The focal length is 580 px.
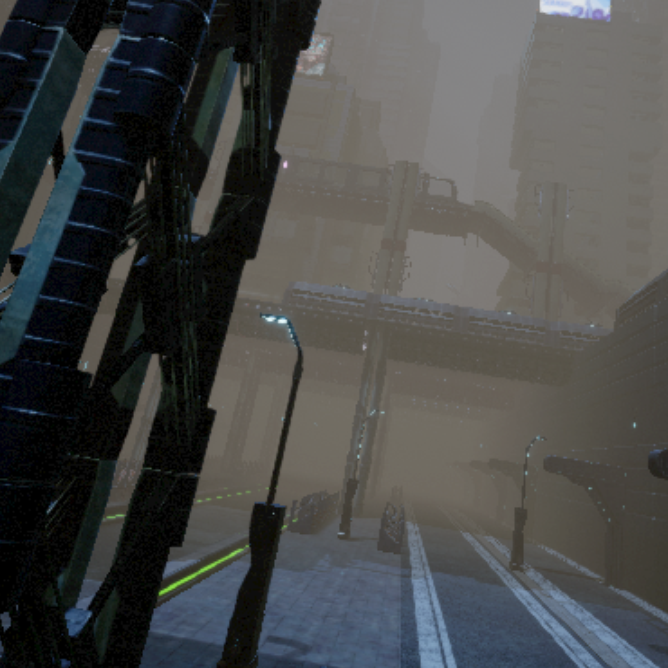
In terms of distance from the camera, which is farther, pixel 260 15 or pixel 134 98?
pixel 260 15

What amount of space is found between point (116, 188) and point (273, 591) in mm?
13924

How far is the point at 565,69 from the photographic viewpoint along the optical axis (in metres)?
68.9

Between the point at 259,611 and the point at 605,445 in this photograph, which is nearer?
the point at 259,611

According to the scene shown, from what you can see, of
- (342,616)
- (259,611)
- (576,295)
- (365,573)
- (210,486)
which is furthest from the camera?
(576,295)

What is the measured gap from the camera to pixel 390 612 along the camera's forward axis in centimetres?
1534

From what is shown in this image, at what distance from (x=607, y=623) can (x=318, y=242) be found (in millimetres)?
54019

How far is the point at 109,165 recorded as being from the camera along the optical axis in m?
3.92

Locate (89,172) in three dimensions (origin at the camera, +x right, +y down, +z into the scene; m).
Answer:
(-1.60, -1.09, 3.91)

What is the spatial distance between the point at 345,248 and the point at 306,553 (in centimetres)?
5082

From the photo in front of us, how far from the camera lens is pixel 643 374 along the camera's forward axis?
24951 millimetres

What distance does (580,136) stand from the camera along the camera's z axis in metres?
66.8

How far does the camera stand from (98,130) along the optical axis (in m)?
3.97

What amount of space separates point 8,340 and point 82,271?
0.56 meters

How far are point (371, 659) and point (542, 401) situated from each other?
36207 mm

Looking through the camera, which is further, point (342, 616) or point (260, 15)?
point (342, 616)

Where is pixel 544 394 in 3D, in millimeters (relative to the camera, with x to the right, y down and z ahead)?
(16366, 4524, 44011)

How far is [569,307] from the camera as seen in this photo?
6133 centimetres

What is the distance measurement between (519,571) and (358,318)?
59.9 feet

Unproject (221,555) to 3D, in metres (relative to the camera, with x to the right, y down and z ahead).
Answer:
(-3.97, 7.94, 23.15)

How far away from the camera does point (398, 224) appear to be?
51.3 metres

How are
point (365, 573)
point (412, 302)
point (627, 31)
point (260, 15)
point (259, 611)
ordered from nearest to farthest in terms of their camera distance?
point (260, 15) → point (259, 611) → point (365, 573) → point (412, 302) → point (627, 31)

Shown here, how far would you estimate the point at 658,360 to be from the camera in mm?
23535
